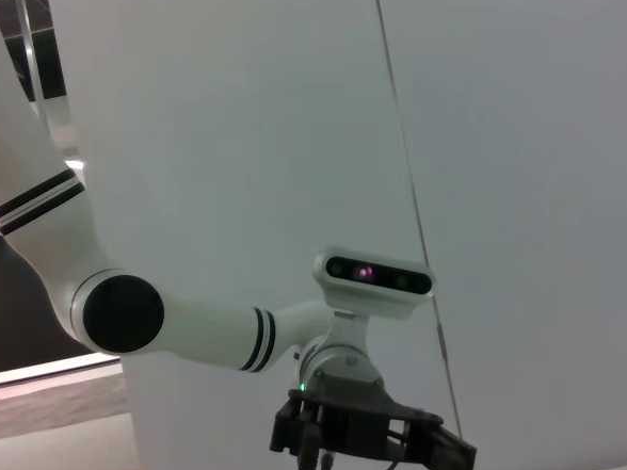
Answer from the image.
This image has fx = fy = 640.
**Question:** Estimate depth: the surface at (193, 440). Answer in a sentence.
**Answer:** Its depth is about 804mm.

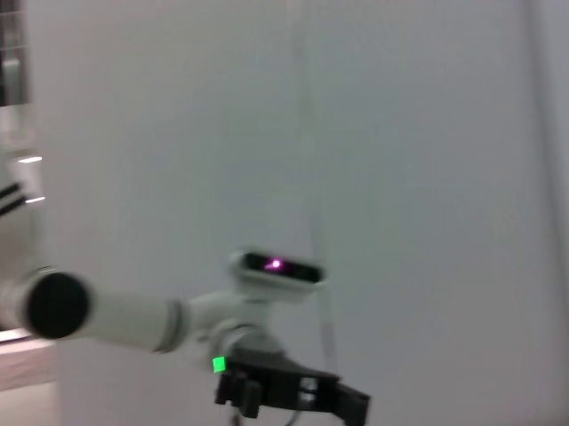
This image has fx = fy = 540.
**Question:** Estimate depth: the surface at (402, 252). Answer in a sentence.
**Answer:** Its depth is about 824mm.

